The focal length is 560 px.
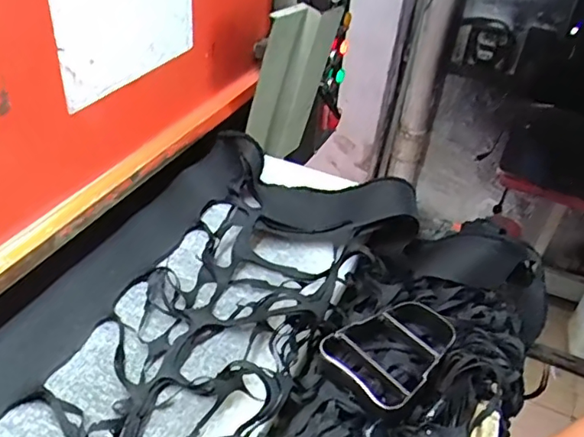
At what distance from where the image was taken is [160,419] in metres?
0.507

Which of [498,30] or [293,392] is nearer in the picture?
[293,392]

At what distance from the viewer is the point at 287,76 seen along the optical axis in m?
0.907

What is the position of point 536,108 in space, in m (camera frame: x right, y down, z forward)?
(0.720, -0.323, 1.644)

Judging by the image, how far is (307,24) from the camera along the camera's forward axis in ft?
2.737

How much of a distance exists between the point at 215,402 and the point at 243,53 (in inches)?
25.48

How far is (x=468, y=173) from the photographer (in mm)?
2051

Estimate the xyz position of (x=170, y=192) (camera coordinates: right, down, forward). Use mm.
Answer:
(-175, -38, 802)

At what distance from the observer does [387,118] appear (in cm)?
188.8

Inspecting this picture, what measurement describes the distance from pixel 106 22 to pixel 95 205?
19.9 cm

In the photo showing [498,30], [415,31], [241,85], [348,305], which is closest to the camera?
[348,305]

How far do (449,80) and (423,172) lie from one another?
0.413 m

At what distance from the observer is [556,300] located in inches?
78.00

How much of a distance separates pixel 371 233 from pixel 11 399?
1.419 ft

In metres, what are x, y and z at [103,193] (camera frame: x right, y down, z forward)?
(-0.215, -0.028, 0.637)

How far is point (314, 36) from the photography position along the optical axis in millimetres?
864

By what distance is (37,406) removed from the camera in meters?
0.503

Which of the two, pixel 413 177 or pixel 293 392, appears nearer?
pixel 293 392

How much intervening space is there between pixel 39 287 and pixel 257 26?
555 mm

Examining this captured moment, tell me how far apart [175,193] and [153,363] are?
301 mm

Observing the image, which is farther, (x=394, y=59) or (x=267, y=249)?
(x=394, y=59)

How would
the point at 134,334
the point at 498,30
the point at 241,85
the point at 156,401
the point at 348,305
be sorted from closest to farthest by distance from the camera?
the point at 156,401 < the point at 134,334 < the point at 348,305 < the point at 241,85 < the point at 498,30

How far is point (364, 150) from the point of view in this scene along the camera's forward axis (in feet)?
6.541
